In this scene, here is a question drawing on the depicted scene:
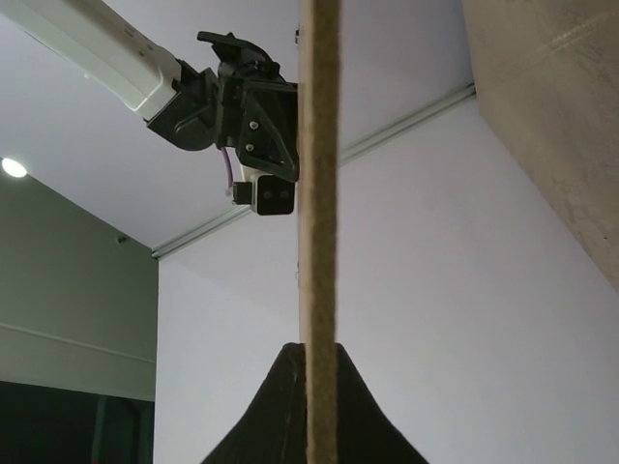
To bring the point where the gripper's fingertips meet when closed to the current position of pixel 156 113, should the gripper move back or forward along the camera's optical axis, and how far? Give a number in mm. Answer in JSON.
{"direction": "forward", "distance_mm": 276}

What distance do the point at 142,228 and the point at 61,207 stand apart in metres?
1.18

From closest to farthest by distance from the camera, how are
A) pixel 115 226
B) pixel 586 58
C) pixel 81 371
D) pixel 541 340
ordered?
pixel 586 58 → pixel 541 340 → pixel 115 226 → pixel 81 371

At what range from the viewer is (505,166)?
75.9 centimetres

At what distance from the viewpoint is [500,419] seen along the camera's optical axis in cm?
56.8

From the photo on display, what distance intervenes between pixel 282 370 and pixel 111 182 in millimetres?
932

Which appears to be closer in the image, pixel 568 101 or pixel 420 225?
pixel 568 101

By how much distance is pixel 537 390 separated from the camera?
56.4 centimetres

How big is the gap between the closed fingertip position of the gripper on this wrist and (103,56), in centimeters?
35.5

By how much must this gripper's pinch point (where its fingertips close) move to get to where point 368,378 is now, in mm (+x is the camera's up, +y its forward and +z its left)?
(-230, 588, -102)

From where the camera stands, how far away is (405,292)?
0.73m

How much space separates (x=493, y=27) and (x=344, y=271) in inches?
19.90

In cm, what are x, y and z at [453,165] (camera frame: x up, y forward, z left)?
(14.6, 81.5, -30.8)

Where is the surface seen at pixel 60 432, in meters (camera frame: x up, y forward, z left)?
(-0.991, 1.857, 1.244)

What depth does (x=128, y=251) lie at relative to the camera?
2.12 meters

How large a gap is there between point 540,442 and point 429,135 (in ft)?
2.08

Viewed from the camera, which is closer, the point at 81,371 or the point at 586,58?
the point at 586,58

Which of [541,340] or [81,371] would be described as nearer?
[541,340]

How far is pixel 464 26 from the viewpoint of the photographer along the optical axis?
2.439 ft

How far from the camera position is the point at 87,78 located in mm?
681

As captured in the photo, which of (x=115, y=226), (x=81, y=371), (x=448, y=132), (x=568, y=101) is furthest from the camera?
(x=81, y=371)

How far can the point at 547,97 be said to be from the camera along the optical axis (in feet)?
1.64

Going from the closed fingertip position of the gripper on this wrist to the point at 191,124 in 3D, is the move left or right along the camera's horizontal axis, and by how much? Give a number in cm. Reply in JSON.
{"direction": "left", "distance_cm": 12.1}

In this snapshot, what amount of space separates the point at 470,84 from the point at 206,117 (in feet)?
2.30

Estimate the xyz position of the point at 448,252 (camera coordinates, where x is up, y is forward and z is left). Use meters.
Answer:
(-0.038, 0.729, -0.266)

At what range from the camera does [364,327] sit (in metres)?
0.73

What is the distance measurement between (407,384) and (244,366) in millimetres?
345
